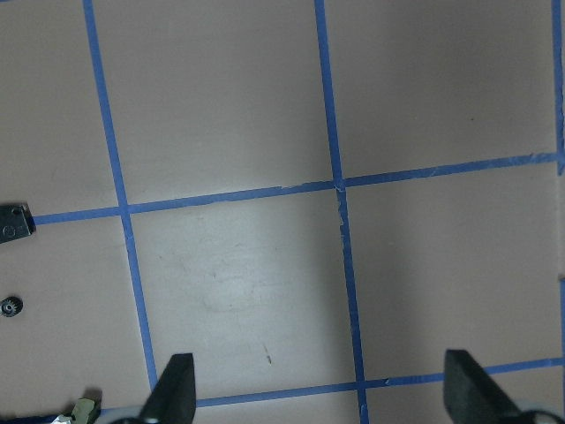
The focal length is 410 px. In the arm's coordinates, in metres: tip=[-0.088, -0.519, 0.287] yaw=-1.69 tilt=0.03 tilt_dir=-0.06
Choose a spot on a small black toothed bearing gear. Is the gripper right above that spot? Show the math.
Small black toothed bearing gear: at (12, 305)
Where the gripper would land: (298, 243)
Offset right in the picture ≈ -0.325 m
Offset up in the picture ≈ -0.063 m
Picture right, in the arm's axes = (cos(yaw), sin(yaw)) = (cos(-1.69), sin(-1.69)) = (-0.119, -0.993)
Picture up, in the arm's axes = (-sin(yaw), cos(yaw)) = (0.993, -0.119)
Move = offset right × picture right + offset up × picture up = -0.325 × (-0.119, -0.993) + (-0.063) × (0.993, -0.119) = (-0.024, 0.330) m
Goal = tip + move = (-0.088, -0.519) + (-0.024, 0.330) = (-0.112, -0.189) m
Length of the move = √((-0.024)² + 0.330²) = 0.331 m
Lined up (within 0.02 m)? 0.331 ≥ 0.02, so no
